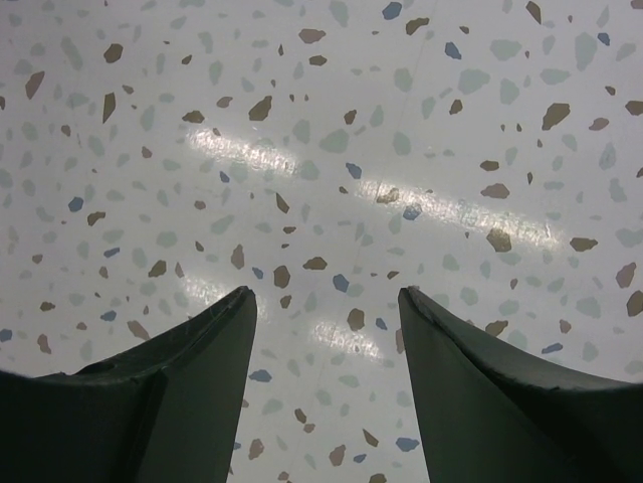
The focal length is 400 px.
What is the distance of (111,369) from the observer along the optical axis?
7.2 cm

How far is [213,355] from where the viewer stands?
0.10m

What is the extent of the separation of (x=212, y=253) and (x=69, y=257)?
0.446ft

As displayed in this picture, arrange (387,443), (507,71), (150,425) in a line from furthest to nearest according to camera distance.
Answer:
(387,443) → (507,71) → (150,425)

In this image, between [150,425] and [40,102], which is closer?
[150,425]

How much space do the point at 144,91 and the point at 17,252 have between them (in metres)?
0.19

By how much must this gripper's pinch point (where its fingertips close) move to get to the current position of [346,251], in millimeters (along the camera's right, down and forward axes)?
(15, -15, 175)

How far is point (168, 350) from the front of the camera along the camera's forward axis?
3.35 inches

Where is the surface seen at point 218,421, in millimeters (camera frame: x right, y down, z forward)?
(-29, 45, 102)

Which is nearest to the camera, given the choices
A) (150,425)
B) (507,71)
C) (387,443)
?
(150,425)

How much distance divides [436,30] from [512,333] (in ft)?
0.80

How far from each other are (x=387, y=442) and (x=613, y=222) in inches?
9.84

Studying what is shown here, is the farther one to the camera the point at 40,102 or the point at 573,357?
the point at 40,102

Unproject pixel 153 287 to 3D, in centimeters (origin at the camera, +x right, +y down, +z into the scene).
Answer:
(-15.5, 3.5, 34.6)

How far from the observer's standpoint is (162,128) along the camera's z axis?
335 mm

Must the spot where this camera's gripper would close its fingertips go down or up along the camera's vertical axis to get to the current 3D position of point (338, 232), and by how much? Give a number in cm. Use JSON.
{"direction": "up", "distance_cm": 3.0}

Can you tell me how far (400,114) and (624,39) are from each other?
0.557 ft

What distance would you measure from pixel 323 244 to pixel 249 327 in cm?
19.3

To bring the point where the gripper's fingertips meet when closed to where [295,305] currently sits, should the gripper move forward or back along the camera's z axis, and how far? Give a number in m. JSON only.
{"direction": "forward", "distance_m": 0.183}

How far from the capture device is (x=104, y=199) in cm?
34.6

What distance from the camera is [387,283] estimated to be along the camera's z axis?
322 millimetres

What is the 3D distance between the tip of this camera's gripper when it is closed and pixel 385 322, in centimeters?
18.6

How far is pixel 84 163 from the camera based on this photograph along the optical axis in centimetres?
34.6

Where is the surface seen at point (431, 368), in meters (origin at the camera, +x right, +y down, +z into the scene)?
(0.027, 0.032, 0.104)

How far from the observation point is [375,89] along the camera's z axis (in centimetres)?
31.2

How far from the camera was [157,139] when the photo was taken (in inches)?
13.25
